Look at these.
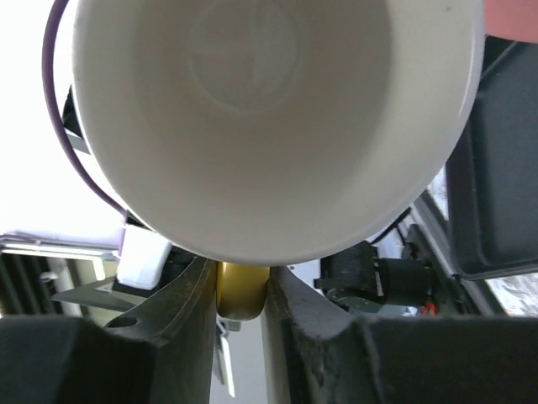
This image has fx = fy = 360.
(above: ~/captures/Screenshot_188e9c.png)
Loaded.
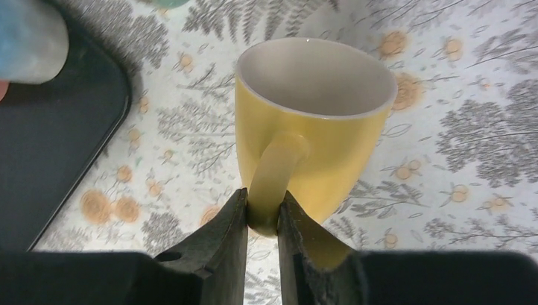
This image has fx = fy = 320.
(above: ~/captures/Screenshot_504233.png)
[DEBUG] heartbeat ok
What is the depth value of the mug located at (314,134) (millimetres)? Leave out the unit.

137

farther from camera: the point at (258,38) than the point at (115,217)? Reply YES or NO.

NO

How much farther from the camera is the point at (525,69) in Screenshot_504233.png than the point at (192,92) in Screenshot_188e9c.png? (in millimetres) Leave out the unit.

141

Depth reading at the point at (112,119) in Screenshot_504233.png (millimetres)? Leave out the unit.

330

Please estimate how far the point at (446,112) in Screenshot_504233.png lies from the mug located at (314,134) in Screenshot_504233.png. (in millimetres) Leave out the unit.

177

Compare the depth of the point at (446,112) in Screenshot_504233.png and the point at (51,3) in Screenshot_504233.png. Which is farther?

point at (51,3) in Screenshot_504233.png

